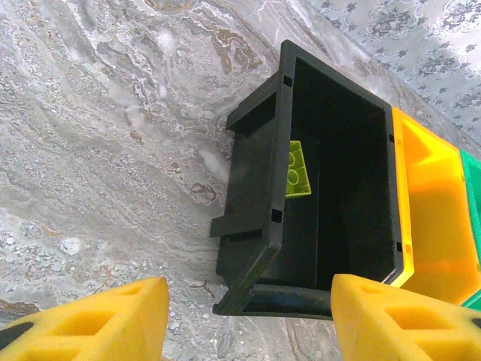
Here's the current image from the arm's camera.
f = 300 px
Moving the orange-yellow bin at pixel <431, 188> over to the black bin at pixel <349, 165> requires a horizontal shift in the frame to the left.
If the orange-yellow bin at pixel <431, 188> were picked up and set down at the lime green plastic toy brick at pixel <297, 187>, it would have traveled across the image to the left.
